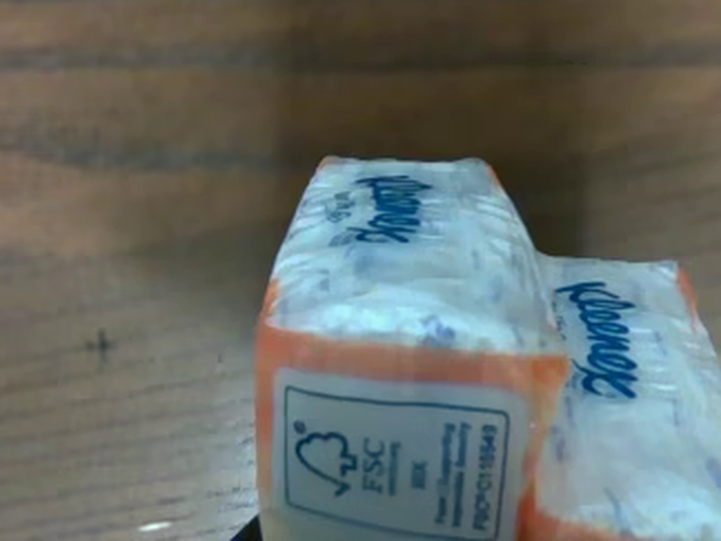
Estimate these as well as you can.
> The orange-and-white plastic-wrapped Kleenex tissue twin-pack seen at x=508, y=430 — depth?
around 5.7 cm
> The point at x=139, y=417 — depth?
around 13.9 cm
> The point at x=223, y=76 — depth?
around 12.7 cm
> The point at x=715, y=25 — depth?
around 11.6 cm
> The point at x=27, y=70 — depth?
around 13.0 cm
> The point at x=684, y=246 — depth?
around 12.4 cm
